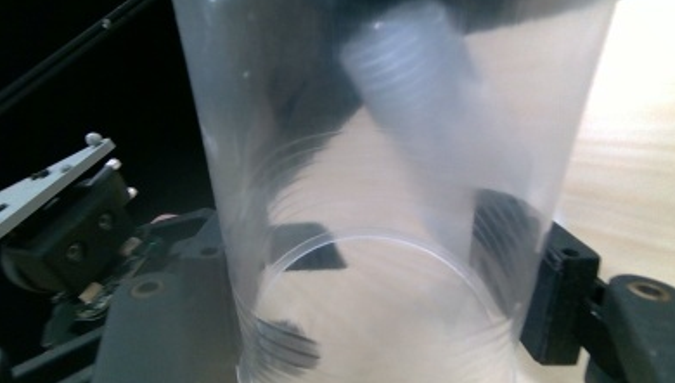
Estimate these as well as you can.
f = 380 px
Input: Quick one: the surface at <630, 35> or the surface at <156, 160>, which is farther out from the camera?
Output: The surface at <156, 160>
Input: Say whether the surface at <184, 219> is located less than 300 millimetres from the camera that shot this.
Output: Yes
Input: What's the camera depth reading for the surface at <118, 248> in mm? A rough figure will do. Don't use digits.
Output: One hundred eighty-eight millimetres
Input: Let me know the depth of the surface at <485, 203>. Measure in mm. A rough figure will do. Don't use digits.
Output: Sixty-five millimetres
